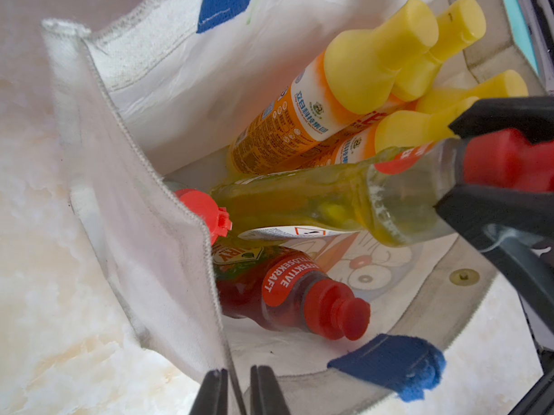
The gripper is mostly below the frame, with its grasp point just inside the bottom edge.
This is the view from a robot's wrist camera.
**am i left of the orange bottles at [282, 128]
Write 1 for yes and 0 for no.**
1

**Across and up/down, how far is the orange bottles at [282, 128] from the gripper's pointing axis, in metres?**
right: 0.042 m / up: 0.032 m

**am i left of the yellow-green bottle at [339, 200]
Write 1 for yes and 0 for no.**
1

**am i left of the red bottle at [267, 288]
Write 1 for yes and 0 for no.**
1

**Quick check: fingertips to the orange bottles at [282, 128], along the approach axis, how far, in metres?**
0.209 m

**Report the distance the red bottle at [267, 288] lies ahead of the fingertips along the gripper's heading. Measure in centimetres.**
8.3 cm

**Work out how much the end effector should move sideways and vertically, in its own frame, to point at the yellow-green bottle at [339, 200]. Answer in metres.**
right: 0.050 m / up: 0.028 m

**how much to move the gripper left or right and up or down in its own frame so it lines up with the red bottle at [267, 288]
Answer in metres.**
right: 0.019 m / down: 0.032 m

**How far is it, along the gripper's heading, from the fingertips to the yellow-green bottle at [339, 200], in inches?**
2.8 in

